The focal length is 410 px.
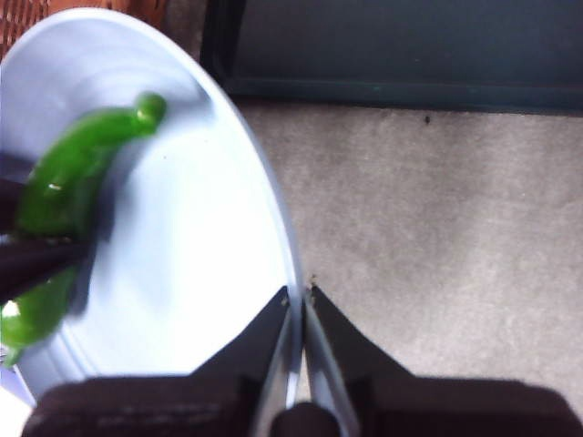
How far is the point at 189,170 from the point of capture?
6.62 inches

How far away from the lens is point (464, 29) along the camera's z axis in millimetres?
207

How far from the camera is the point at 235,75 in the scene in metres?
0.272

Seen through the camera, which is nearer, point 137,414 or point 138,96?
point 137,414

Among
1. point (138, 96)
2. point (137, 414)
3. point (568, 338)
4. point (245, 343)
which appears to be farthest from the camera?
point (568, 338)

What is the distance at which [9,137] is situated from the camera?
181 millimetres

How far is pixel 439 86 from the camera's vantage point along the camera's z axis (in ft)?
0.691

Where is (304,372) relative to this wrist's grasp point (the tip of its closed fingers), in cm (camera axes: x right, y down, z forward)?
(0.3, 6.3, 12.1)

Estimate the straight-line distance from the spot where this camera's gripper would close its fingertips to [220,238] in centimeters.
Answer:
5.7

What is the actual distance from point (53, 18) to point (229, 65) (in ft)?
0.461

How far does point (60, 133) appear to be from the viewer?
185 mm

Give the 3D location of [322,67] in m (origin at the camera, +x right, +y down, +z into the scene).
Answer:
(0.014, -0.089, 0.244)

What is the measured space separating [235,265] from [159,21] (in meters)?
0.224

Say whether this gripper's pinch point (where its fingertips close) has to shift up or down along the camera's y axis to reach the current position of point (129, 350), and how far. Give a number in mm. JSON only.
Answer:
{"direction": "down", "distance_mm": 33}

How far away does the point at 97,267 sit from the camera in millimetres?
204

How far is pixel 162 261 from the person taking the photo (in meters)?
0.186

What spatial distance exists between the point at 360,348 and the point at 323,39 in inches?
8.02

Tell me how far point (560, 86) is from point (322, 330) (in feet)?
0.549

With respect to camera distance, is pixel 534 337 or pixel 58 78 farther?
pixel 534 337

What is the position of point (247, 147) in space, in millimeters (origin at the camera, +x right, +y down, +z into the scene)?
(-14, -19, 113)

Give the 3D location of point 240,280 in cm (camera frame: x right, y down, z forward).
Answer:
(-2.3, 2.5, 16.1)

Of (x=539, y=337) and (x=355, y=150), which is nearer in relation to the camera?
(x=539, y=337)

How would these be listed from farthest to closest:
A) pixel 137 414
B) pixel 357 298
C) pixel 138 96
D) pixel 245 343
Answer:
1. pixel 357 298
2. pixel 138 96
3. pixel 245 343
4. pixel 137 414

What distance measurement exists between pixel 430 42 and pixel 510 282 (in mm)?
128

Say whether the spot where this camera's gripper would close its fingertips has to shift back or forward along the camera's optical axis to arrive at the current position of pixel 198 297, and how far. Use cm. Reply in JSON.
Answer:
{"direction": "forward", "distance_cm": 5.4}

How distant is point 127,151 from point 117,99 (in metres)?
0.023

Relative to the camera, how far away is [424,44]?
216 millimetres
